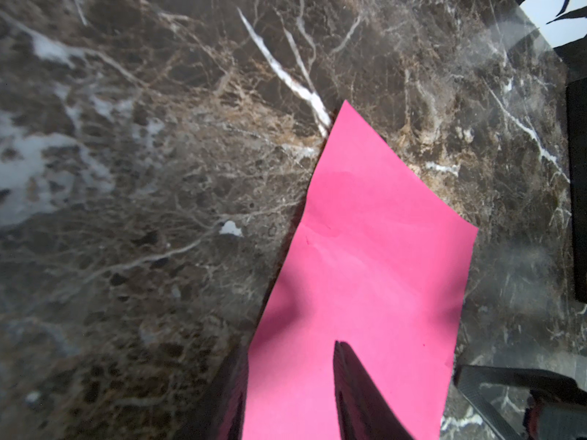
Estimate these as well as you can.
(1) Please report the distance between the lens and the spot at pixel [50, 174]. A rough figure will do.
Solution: around 70 millimetres
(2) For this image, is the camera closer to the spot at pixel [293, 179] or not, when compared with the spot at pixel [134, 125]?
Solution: nope
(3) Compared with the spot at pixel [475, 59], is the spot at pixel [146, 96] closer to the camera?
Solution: yep
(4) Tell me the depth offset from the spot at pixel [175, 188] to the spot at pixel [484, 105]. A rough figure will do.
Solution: around 134 millimetres
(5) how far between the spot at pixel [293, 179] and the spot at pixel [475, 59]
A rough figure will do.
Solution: around 221 millimetres
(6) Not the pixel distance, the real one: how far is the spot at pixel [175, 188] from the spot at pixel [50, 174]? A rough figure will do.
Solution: around 34 millimetres
